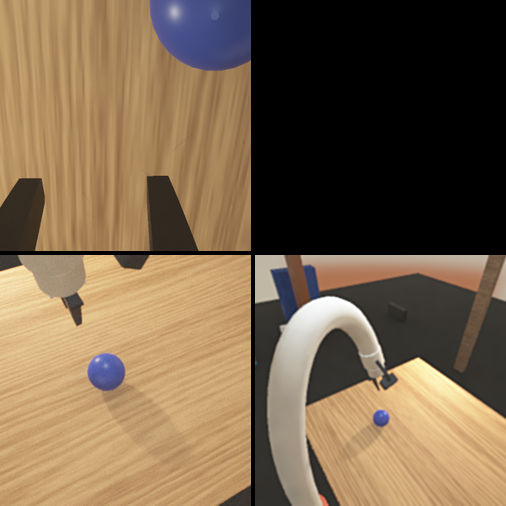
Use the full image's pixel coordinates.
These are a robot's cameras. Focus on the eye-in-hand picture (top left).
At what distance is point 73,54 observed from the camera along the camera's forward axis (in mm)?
276

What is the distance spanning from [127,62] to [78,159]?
0.302ft

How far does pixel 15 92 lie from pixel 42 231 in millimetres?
135

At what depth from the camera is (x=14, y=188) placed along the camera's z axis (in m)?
0.10

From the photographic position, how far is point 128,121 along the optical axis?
28.9 cm

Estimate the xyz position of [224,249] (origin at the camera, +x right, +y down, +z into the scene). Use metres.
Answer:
(0.082, 0.102, 0.321)

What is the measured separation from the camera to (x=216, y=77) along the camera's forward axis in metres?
0.26

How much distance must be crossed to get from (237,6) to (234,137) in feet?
0.40

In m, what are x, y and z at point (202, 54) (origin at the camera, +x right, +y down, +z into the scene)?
(0.038, -0.035, 0.191)

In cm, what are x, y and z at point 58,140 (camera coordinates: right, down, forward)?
(-5.3, 1.2, 31.0)

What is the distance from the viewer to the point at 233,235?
313 mm

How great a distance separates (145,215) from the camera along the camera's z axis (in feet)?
1.06

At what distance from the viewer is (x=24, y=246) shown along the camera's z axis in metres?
0.09

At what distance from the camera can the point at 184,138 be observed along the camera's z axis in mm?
285

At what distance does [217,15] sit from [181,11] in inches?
0.66

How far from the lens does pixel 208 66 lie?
0.659 feet
